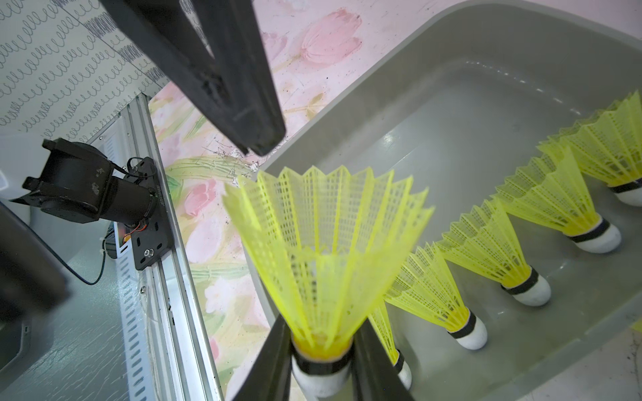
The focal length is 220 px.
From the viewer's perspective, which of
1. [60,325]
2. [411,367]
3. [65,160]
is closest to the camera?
[411,367]

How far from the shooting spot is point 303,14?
0.412 m

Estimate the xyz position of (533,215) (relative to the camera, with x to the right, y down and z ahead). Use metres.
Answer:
(0.173, 0.014, 0.179)

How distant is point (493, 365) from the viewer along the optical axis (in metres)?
0.158

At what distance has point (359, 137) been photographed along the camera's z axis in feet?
0.947

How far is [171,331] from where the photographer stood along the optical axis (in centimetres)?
30.6

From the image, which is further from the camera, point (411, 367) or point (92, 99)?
point (92, 99)

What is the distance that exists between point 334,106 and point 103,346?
46.3 centimetres

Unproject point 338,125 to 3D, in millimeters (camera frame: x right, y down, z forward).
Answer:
(25, -78, 267)

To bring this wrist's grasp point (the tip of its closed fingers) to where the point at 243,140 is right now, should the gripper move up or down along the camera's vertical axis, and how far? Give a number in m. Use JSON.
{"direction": "up", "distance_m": 0.066}

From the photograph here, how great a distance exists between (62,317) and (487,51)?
72.9 cm

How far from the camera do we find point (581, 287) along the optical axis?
0.164 meters

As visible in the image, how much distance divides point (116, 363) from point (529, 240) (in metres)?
0.523

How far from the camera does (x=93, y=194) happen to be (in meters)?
0.301

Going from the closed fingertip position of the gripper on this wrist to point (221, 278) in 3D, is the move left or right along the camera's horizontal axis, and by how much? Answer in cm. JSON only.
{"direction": "left", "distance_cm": 13.1}

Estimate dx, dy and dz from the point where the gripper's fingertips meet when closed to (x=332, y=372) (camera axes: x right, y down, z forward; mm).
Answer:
(4, 2, -24)

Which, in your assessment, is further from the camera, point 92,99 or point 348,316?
point 92,99

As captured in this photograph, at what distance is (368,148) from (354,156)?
0.021 m

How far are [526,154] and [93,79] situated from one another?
755 mm

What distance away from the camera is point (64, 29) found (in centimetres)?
41.0

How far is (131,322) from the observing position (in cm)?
33.2

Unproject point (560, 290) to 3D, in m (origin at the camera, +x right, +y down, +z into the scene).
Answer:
(0.189, 0.069, 0.175)

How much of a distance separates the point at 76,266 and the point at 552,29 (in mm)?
736

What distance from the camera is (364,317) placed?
0.065 metres

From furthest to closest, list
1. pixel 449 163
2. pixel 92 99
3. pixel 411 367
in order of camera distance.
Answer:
pixel 92 99
pixel 449 163
pixel 411 367

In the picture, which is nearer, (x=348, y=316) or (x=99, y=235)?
(x=348, y=316)

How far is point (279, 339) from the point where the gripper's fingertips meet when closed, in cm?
2.4
